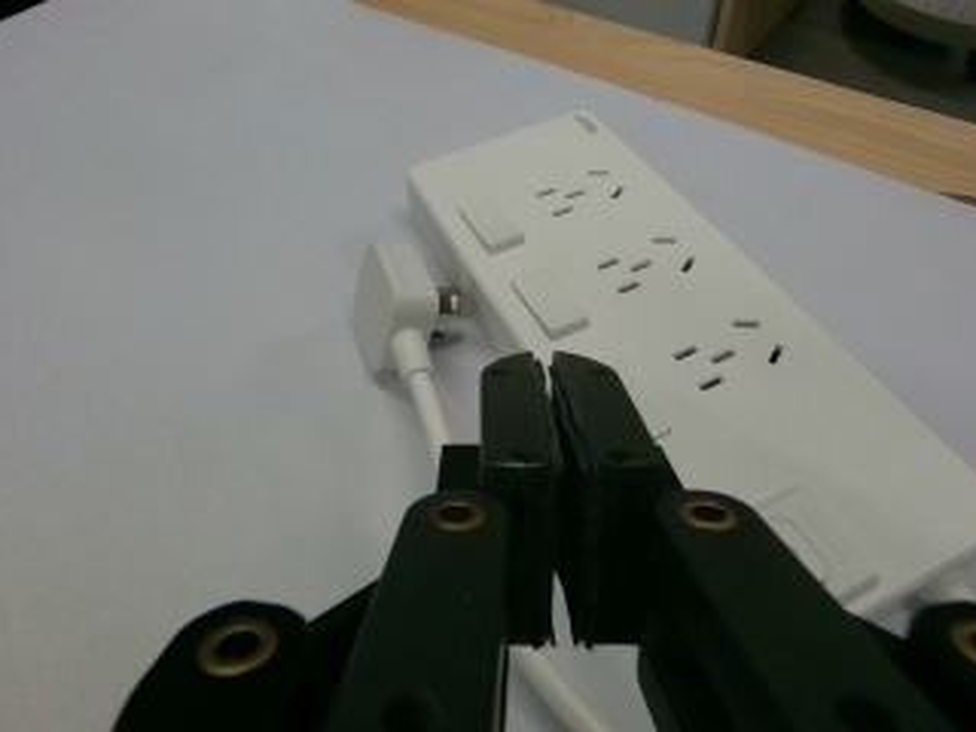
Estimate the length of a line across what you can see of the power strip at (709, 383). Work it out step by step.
Actual size: about 21.2 cm
Endpoints: (461, 152), (923, 583)
Size in pixels = sqrt((923 - 461)^2 + (583 - 152)^2) = 632 px
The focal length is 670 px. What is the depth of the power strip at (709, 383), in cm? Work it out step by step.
Depth = focal length * actual size / size in pixels = 670 * 21.2 / 632 = 22.5 cm
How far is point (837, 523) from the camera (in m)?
0.166
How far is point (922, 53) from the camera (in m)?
1.531
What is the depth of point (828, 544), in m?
0.162
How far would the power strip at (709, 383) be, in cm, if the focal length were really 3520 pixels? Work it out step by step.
Depth = focal length * actual size / size in pixels = 3520 * 21.2 / 632 = 118.1 cm
